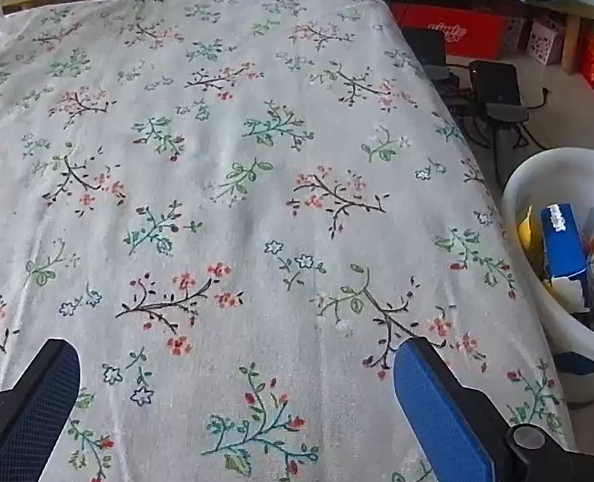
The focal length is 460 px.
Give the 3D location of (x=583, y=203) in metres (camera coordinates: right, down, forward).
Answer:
(0.256, -0.029, 0.354)

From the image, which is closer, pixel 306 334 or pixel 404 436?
pixel 404 436

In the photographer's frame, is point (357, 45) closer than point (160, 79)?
No

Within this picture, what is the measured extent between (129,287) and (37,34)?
1.174 ft

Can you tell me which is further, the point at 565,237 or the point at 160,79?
the point at 160,79

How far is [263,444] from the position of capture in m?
0.179

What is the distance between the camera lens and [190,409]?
0.188 m

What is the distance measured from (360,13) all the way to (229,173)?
0.259m

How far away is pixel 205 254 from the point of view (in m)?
0.240

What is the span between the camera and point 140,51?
37.6 cm

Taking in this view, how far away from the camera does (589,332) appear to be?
0.227 metres

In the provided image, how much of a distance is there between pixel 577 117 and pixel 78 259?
1.042 m

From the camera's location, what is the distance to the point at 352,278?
23.3 cm

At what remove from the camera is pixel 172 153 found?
0.957 ft

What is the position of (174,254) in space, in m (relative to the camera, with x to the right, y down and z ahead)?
(-0.065, 0.007, 0.241)

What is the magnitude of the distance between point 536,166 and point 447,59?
30.82 inches

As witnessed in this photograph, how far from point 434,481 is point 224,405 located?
3.78 inches

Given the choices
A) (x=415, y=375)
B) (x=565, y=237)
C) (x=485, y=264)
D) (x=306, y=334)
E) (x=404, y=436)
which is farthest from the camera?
(x=565, y=237)

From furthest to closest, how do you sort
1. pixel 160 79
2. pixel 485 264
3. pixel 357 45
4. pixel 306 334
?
1. pixel 357 45
2. pixel 160 79
3. pixel 485 264
4. pixel 306 334

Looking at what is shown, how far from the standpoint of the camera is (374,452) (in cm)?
17.7

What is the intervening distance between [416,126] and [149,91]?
0.672 ft

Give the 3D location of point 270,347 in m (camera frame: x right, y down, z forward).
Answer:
(-0.011, 0.049, 0.208)

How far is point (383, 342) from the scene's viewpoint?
0.689 feet
